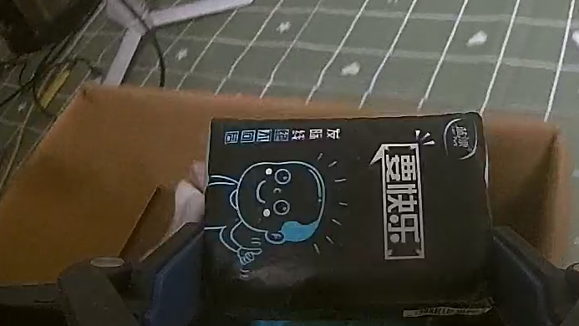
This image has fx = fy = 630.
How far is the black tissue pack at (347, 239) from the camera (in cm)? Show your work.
Actual size ~ 4.5 cm
Edge pixels: (343, 118), (350, 319)
Size in pixels = sqrt((350 - 343)**2 + (319 - 118)**2) = 201 px
Depth = focal length * actual size / size in pixels = 630 * 4.5 / 201 = 14.1 cm
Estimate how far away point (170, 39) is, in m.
0.645
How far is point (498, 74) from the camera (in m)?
0.477
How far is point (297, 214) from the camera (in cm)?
13.4
